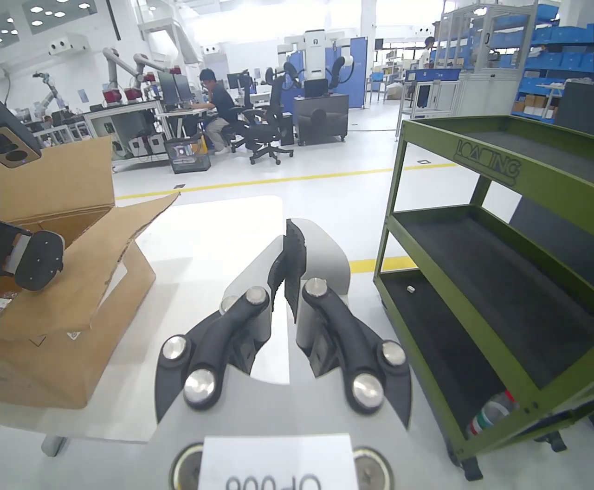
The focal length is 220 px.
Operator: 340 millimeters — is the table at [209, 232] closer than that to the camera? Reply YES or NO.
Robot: NO
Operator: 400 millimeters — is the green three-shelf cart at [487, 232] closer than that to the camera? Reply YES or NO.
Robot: NO
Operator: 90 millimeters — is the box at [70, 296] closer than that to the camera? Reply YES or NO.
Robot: NO
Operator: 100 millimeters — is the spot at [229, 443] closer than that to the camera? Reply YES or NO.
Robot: YES
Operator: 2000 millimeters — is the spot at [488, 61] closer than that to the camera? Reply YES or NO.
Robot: NO
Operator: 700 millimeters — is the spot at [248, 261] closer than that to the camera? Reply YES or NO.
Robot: YES
